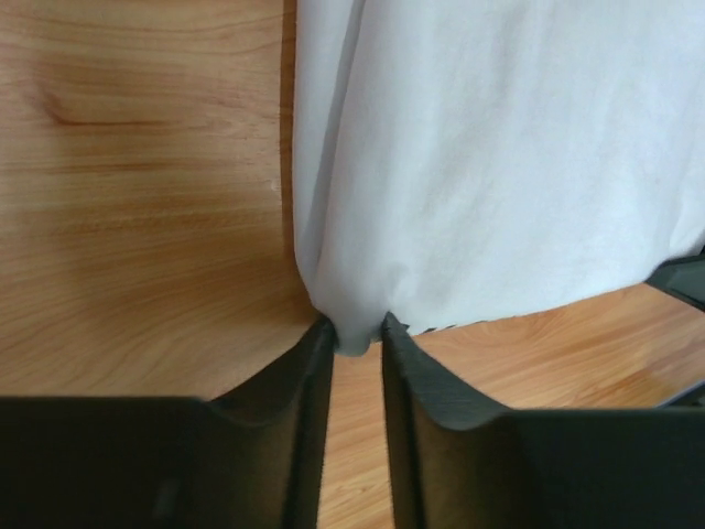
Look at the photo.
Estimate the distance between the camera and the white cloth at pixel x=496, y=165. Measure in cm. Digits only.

15.0

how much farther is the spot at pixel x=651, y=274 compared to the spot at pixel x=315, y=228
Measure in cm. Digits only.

11.1

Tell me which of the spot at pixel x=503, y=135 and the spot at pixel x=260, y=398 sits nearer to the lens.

spot at pixel x=260, y=398

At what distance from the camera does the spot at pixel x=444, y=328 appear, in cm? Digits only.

18.9

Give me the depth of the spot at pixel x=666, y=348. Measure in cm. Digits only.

36.6

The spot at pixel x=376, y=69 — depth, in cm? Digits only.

11.4

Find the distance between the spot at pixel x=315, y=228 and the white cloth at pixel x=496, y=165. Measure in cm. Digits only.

6.9

